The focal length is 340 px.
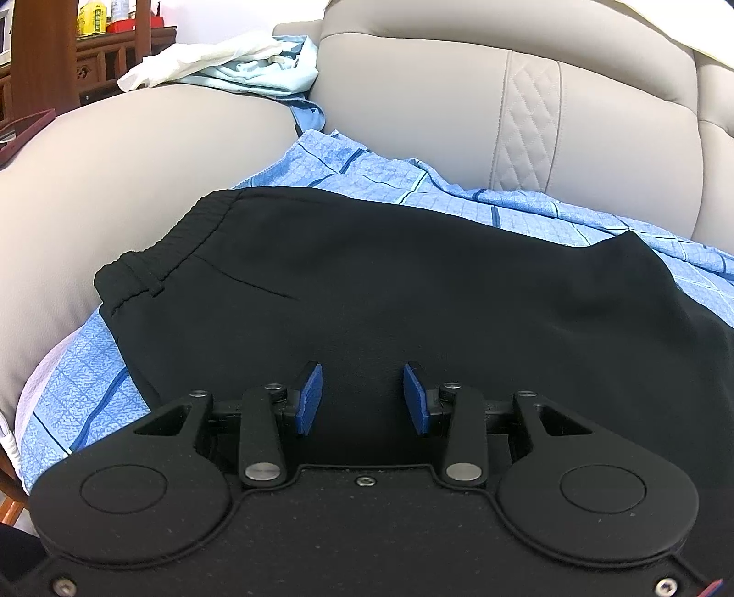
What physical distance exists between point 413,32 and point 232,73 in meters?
0.293

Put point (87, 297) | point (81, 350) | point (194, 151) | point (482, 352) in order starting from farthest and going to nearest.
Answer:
point (194, 151), point (87, 297), point (81, 350), point (482, 352)

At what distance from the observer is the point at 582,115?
0.366m

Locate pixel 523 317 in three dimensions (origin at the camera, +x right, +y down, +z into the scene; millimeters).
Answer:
(82, 15, 165)

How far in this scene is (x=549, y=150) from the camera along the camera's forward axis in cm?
39.7

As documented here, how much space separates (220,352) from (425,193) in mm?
343

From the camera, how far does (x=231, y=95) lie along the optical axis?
1.350ft

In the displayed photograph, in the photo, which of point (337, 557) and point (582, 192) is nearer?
point (337, 557)

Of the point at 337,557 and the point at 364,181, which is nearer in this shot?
the point at 337,557

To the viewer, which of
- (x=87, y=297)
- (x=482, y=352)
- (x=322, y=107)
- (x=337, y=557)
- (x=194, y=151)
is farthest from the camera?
(x=322, y=107)

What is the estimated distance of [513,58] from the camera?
388 millimetres

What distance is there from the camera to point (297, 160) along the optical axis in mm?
441

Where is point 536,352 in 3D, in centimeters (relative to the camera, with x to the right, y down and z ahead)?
(8.3, 3.1, 15.0)

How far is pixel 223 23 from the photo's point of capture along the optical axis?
0.797 metres

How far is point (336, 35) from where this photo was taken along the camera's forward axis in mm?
483

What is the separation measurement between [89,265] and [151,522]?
0.893 feet

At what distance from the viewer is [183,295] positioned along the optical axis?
170 mm

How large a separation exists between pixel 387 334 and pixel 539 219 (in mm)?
306

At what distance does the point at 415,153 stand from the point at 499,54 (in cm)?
21.2

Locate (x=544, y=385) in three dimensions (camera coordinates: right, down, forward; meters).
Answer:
(0.082, 0.044, 0.137)

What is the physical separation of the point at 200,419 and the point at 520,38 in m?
0.585

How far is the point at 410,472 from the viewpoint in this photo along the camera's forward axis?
62 mm

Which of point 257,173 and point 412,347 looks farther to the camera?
point 257,173
